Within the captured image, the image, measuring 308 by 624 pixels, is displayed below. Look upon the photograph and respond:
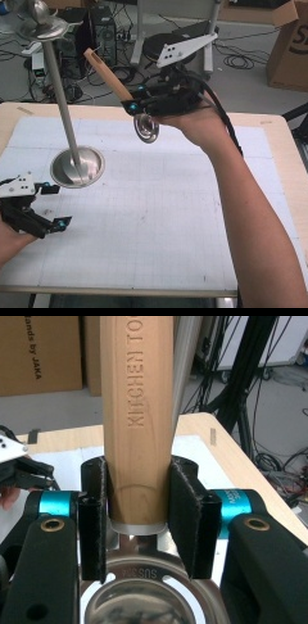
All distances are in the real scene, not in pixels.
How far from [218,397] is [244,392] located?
0.383 ft

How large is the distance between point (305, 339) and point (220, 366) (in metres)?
0.78

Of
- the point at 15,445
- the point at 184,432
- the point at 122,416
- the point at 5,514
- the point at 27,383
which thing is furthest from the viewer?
the point at 27,383

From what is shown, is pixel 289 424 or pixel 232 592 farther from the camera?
pixel 289 424

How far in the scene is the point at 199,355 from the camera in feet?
7.24

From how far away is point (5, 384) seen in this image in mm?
1734

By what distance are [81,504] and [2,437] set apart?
26.4 centimetres

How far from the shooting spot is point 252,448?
150.6cm

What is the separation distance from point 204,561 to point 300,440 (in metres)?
1.89

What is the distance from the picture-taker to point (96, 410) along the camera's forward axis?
1788 mm

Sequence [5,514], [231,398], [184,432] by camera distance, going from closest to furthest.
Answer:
1. [5,514]
2. [184,432]
3. [231,398]

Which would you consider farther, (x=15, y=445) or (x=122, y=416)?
(x=15, y=445)

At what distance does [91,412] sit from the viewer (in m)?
1.77

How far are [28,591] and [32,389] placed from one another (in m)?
2.05

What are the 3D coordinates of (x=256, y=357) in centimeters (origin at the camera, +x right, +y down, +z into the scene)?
(43.1, -48.6, 128.9)

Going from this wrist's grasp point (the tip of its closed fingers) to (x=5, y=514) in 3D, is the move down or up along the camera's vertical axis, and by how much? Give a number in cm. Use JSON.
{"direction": "down", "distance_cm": 6.7}

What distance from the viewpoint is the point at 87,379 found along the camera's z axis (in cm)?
192.1

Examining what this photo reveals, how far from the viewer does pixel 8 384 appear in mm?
1740

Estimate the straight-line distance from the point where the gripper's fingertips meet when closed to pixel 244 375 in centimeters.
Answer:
136.4

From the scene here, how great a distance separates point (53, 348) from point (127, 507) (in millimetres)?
1888

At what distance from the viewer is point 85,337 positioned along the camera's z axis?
172.1 cm

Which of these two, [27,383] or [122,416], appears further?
[27,383]

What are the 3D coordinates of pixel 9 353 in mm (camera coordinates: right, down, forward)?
(-899, -730, 1615)

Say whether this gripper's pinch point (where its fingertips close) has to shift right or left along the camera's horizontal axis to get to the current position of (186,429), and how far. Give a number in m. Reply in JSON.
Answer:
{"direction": "right", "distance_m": 0.083}

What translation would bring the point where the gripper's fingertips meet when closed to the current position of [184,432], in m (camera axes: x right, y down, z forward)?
(0.077, -0.094, 0.556)

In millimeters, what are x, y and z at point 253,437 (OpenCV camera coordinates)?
(573, -193, 1760)

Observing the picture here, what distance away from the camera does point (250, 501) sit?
87mm
